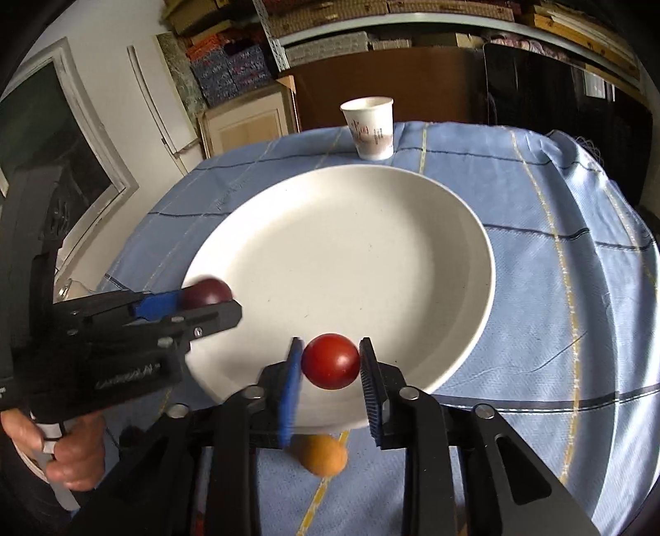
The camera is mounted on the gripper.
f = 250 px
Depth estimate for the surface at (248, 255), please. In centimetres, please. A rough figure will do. 25 centimetres.
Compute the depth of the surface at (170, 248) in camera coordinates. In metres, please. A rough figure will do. Roughly 0.33 metres.
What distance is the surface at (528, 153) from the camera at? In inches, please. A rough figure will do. I'd say 11 inches.
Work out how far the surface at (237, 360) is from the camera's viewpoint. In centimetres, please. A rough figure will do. Its depth is about 17 centimetres.
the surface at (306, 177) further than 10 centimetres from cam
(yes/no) yes
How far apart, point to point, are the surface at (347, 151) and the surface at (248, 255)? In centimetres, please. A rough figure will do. The distance is about 24 centimetres.
